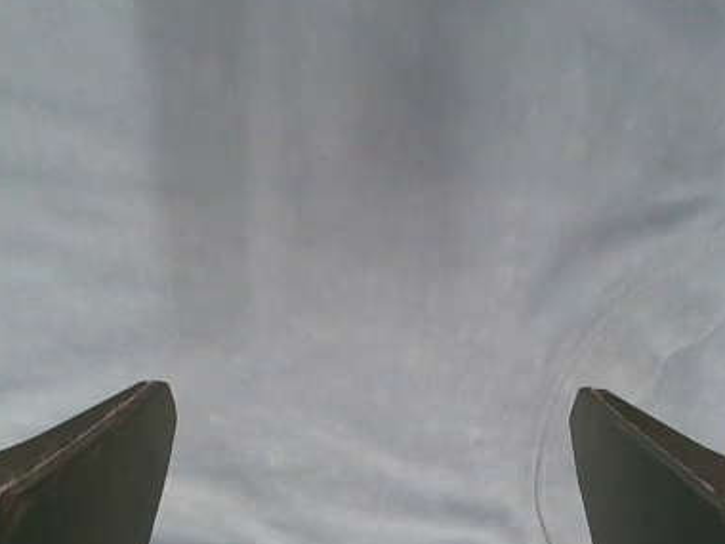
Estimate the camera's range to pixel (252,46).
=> That's 19.9 cm.
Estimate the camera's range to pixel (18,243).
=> That's 22.5 cm.
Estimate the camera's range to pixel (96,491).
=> That's 11.0 cm.
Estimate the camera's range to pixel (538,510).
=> That's 25.5 cm.
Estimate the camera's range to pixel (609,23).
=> That's 19.3 cm.
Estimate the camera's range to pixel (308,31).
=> That's 19.7 cm.
